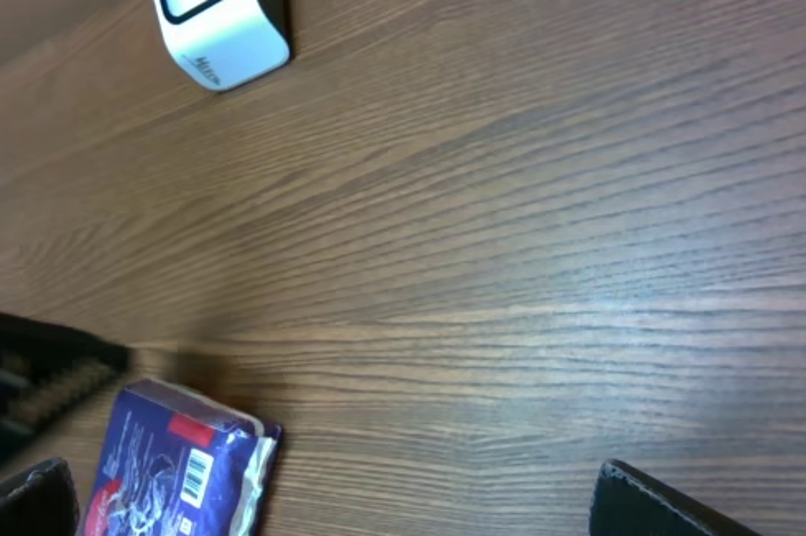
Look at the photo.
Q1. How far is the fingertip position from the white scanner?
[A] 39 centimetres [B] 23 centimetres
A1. A

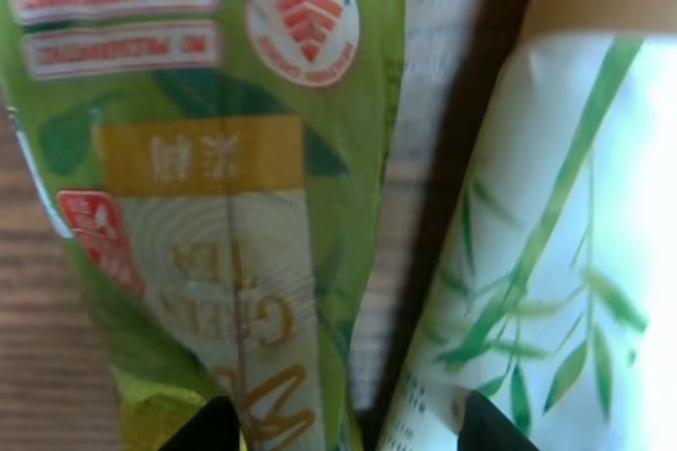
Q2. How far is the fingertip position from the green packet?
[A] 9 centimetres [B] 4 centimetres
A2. B

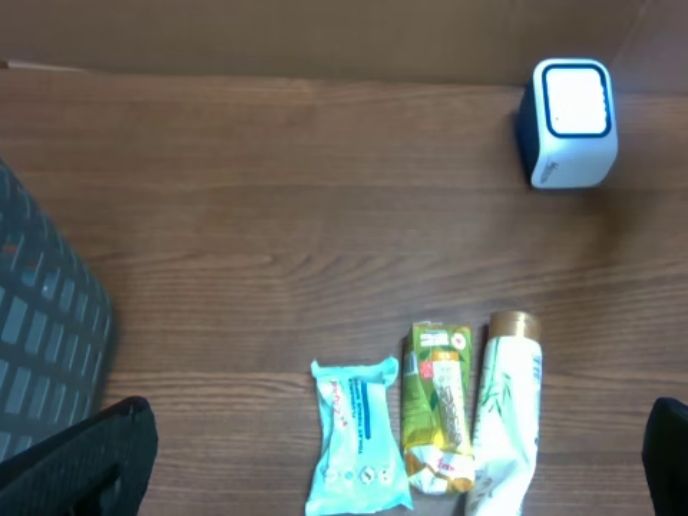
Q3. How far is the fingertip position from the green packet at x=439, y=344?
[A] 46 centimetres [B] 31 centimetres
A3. B

